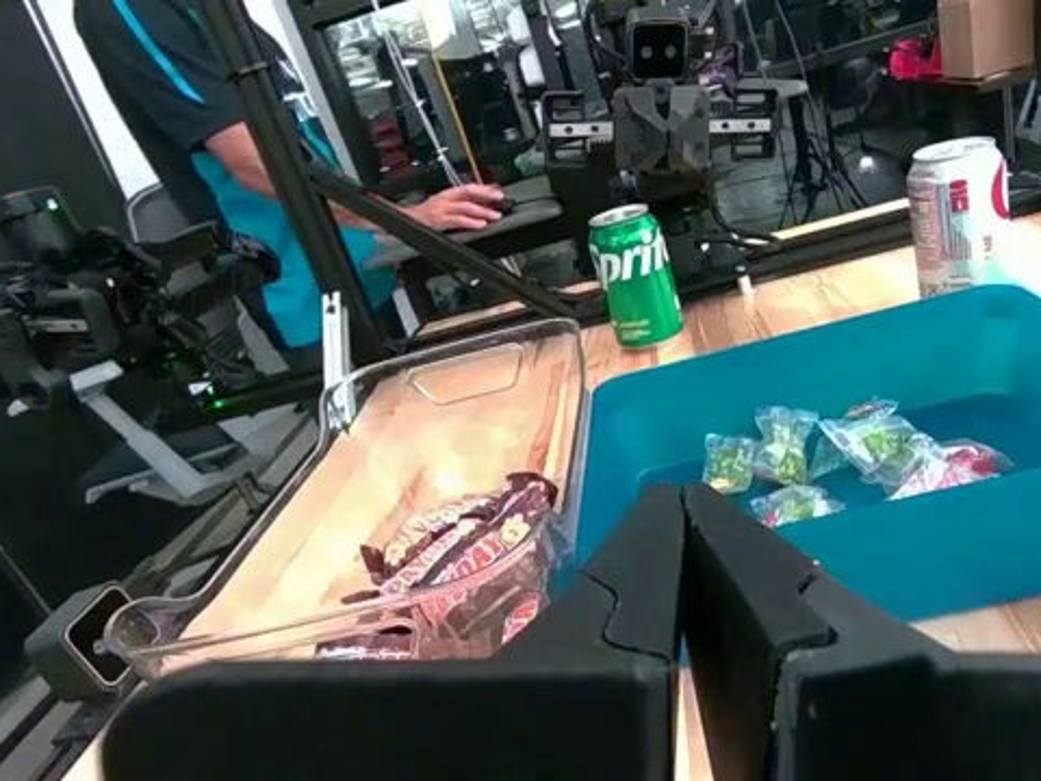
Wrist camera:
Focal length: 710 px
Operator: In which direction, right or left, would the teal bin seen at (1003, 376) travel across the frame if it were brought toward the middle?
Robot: Left.
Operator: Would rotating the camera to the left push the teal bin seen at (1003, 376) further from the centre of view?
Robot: Yes.
